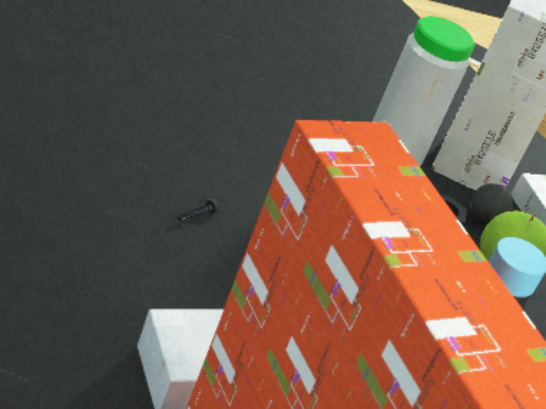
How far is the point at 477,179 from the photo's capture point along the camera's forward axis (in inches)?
42.37

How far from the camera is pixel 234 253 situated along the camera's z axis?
2.950 feet

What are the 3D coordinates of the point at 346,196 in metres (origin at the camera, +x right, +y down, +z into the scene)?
(0.032, -0.004, 0.496)

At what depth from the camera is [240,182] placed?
0.977 meters

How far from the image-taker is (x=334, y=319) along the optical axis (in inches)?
19.90

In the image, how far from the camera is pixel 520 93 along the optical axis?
40.04 inches

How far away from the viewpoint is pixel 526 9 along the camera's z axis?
0.986 meters

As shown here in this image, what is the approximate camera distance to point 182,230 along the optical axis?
90.3 centimetres

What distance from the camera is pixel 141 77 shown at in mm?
1059

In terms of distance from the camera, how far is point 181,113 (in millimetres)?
1033
